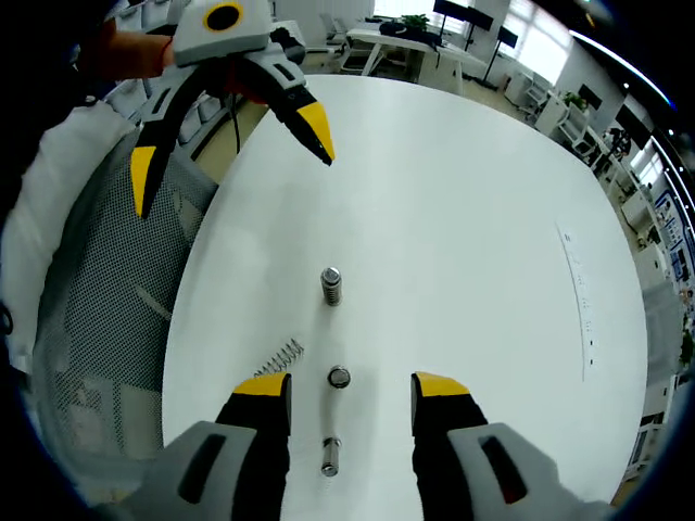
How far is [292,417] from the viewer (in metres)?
0.174

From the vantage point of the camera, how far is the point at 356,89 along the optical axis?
43.2 cm

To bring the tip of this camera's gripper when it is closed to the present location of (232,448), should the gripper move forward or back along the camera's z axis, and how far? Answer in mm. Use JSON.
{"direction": "back", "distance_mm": 80}

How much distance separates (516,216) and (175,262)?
513 mm

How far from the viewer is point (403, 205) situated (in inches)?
10.97

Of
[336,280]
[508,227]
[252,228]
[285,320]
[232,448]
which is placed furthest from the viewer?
[508,227]

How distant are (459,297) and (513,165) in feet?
1.166

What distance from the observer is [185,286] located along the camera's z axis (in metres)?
0.217

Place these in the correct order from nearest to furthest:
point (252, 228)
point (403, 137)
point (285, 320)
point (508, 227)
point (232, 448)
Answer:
point (232, 448)
point (285, 320)
point (252, 228)
point (508, 227)
point (403, 137)

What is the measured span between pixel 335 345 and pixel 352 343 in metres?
0.016

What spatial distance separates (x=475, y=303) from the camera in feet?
0.757

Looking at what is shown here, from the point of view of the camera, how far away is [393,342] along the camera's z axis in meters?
0.210

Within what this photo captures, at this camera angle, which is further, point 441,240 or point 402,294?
point 441,240

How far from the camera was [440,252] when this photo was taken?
0.254 metres

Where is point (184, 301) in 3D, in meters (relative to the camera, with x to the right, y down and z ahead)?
(-0.192, 0.037, 0.210)

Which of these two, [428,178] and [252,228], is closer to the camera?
[252,228]

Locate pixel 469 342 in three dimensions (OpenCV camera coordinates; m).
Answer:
(0.126, 0.078, 0.212)

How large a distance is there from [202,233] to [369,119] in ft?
1.138

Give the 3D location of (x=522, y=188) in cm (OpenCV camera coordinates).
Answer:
(32.8, -15.4, 32.8)

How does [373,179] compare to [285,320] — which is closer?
[285,320]

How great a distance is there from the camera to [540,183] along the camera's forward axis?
34.7 cm

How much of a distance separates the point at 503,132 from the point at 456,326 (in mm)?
544

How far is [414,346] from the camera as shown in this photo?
0.686ft

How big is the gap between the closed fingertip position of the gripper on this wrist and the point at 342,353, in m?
0.081

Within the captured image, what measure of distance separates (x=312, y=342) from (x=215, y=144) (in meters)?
2.001

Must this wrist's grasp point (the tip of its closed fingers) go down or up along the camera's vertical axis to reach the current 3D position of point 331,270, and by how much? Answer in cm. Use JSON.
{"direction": "up", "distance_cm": 6.0}

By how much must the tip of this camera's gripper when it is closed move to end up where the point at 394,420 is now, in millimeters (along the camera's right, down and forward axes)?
(36, 81, 53)
